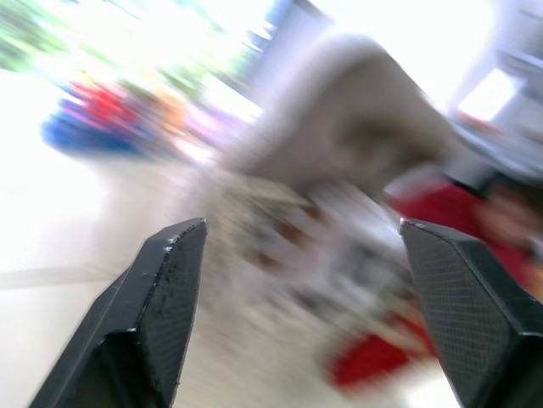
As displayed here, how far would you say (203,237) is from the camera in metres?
0.102

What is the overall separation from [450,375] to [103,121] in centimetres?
43.0

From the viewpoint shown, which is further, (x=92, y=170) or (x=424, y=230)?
(x=92, y=170)

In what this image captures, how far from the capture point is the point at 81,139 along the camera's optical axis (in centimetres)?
39.4

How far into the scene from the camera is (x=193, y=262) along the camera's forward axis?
8.9 cm

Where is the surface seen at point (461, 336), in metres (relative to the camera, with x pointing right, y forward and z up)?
(0.041, 0.072, -0.029)

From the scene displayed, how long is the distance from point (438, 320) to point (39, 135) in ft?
1.459

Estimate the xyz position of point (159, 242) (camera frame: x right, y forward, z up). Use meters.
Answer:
(-0.026, 0.077, -0.009)

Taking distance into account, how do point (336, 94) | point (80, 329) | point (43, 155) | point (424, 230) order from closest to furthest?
point (80, 329) < point (424, 230) < point (336, 94) < point (43, 155)

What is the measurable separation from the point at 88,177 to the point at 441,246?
39.6 centimetres

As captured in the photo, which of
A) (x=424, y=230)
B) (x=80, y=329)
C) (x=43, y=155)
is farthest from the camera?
(x=43, y=155)

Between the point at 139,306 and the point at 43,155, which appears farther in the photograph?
the point at 43,155

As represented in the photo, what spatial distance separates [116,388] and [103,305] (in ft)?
0.048

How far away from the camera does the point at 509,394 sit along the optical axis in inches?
2.39

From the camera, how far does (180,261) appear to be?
78 millimetres

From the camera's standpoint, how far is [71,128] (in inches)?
15.08

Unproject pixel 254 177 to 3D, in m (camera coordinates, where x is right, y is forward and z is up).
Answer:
(-0.014, 0.232, 0.017)

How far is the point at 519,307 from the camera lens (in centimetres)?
6.1

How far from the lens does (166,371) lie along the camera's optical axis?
0.067 meters

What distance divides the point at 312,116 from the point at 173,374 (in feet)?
0.597

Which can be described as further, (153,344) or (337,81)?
(337,81)

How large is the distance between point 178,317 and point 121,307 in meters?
0.016

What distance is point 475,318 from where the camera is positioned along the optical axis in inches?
2.64
